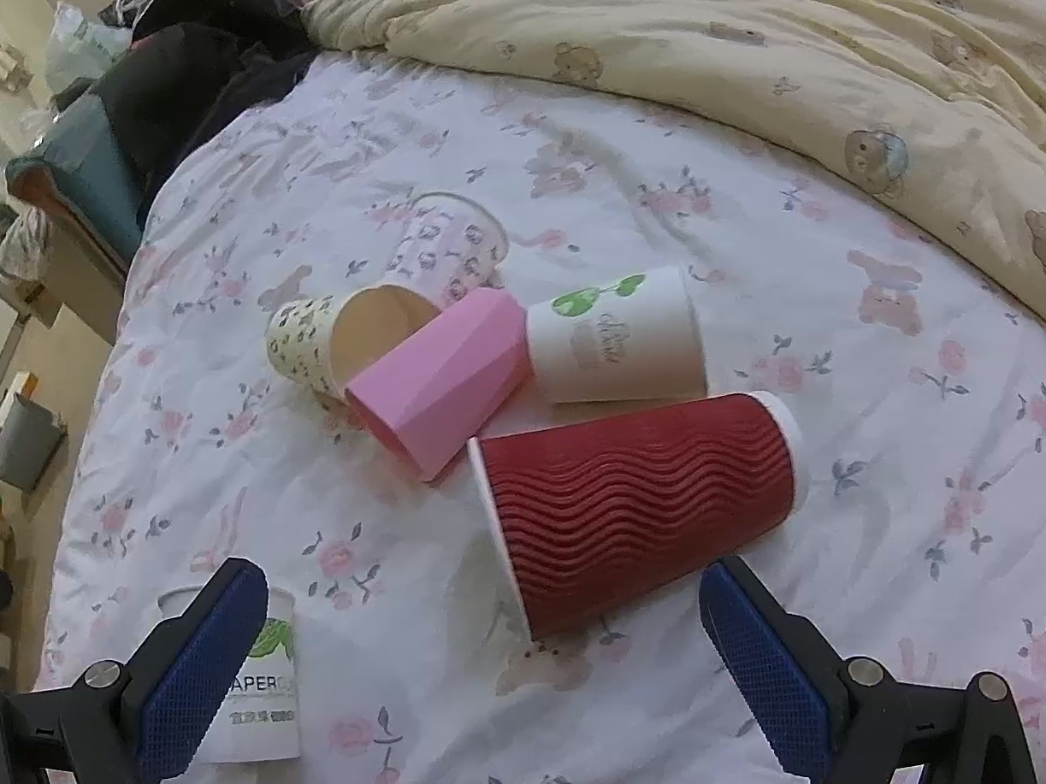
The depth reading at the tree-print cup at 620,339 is 0.233 m.
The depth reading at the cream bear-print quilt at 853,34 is 0.308 m.
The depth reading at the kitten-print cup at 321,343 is 0.273 m.
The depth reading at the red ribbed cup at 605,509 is 0.173 m.
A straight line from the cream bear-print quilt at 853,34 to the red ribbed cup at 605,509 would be 0.523 m long.
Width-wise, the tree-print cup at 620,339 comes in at 0.057 m.
